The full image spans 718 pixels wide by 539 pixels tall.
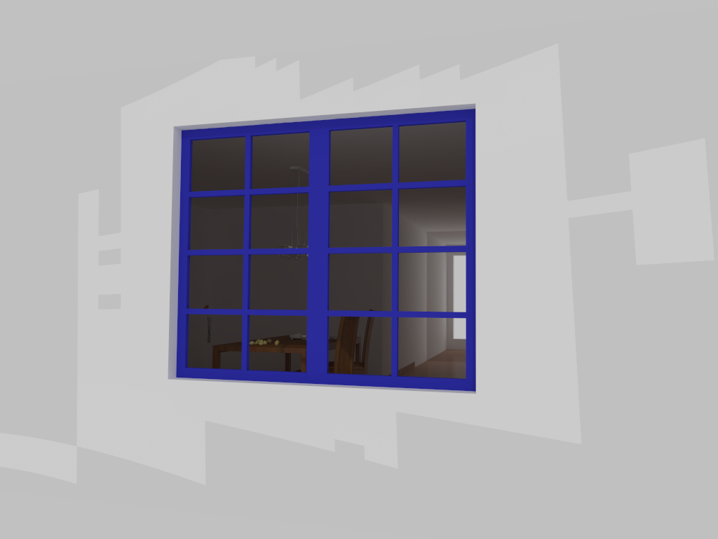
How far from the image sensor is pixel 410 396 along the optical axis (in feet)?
10.2

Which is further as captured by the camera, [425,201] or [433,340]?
[433,340]

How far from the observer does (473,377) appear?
3.11m

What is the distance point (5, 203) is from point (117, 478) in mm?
1817

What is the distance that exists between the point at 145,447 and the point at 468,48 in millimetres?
2761

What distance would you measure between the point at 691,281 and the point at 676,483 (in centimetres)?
91

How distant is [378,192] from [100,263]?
15.0 feet

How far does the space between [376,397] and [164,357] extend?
4.06 feet

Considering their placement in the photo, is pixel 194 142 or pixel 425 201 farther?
pixel 425 201

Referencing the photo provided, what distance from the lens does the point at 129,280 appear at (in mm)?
3575

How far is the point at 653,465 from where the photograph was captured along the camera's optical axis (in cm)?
280

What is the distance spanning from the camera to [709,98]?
2.81m

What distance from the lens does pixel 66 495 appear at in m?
3.62

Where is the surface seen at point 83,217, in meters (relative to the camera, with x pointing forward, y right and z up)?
(3.68, -1.63, 0.31)

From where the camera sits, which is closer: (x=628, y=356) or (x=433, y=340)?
(x=628, y=356)

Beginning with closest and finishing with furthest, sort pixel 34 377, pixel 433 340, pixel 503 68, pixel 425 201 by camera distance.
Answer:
pixel 503 68 → pixel 34 377 → pixel 425 201 → pixel 433 340

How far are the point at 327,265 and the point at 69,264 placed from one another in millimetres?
1582

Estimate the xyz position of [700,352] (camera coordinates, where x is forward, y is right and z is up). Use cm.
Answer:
(277, 152, -37)

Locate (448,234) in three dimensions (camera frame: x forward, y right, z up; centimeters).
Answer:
(1264, 182, 71)

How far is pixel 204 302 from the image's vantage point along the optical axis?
9.18m

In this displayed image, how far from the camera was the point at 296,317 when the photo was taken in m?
8.83

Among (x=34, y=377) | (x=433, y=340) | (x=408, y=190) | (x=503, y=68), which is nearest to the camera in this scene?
(x=503, y=68)

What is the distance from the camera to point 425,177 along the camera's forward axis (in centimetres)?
679
